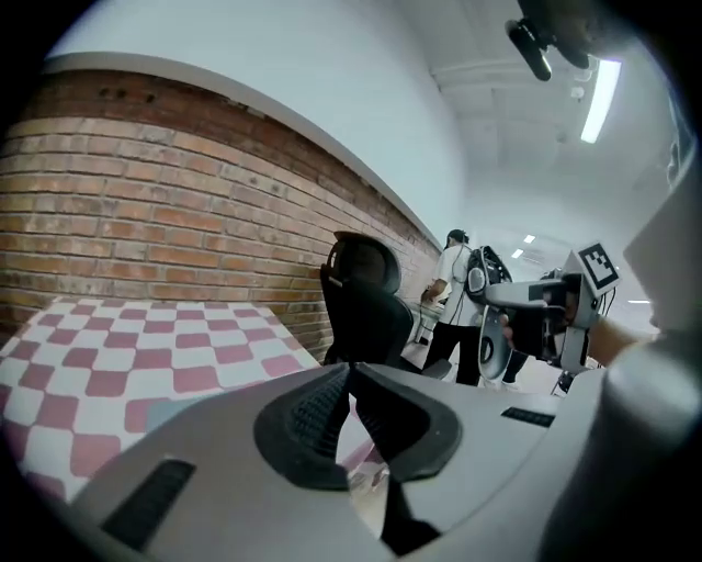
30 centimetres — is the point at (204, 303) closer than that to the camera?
Nope.

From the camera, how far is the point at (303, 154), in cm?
56 centimetres.

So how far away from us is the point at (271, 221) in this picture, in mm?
566 millimetres.

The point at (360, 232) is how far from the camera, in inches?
36 inches.

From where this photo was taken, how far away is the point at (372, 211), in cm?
94 centimetres.

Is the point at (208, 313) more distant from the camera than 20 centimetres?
Yep.

